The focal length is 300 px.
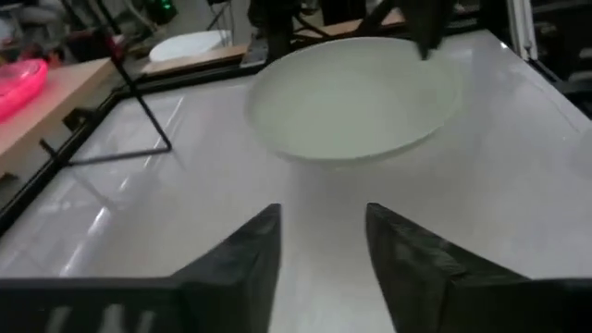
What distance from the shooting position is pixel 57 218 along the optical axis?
1.325ft

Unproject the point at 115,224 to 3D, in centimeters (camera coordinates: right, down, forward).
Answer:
(-22.8, 6.8, 37.0)

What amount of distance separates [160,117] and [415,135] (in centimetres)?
47.5

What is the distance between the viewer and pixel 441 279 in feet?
0.20

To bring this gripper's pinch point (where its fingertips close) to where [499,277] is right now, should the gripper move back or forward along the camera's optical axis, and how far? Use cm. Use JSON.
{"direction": "back", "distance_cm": 5.2}

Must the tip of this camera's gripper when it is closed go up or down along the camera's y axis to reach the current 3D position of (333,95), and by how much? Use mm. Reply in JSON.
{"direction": "up", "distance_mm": 96}

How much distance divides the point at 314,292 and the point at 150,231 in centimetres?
21.2

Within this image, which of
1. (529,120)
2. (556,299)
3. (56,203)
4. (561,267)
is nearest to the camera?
(556,299)

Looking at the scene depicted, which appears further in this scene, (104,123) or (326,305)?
(104,123)

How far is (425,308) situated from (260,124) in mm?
232

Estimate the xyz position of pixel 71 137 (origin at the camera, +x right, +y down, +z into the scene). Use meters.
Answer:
(-0.414, -0.059, 0.541)

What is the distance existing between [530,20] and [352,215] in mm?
436

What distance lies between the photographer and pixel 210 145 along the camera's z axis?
45.0cm

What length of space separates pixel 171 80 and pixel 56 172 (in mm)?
277

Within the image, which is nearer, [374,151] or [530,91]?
[374,151]

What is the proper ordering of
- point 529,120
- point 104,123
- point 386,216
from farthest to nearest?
1. point 104,123
2. point 529,120
3. point 386,216

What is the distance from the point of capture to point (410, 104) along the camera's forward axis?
0.28 m

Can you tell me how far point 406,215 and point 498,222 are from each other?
0.252 feet

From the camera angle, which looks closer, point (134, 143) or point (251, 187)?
point (251, 187)

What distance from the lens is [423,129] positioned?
0.24 meters

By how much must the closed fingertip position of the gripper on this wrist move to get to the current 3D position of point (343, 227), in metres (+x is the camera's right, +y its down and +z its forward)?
(0.034, 0.037, 0.185)

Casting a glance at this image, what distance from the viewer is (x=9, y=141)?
0.25 metres

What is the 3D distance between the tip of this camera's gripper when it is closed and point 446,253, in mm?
48

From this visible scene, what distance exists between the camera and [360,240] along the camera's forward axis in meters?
0.28

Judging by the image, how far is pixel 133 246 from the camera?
33.8 centimetres

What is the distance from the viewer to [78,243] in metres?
0.36

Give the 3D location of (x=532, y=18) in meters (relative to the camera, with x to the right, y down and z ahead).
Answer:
(0.361, -0.233, 0.457)
